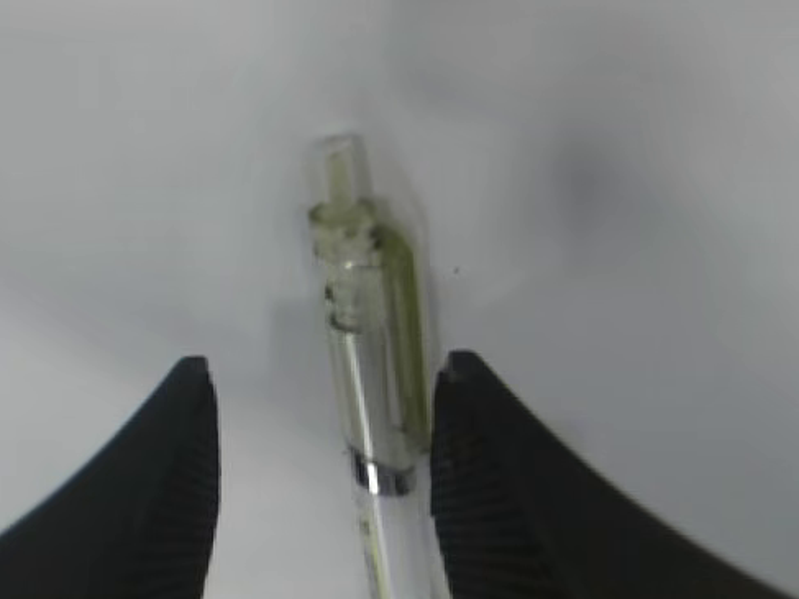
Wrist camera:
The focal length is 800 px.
the pen located at 374,437 offset from fingertips (cm; positive means left and up and forward) = (-1, -2, 1)
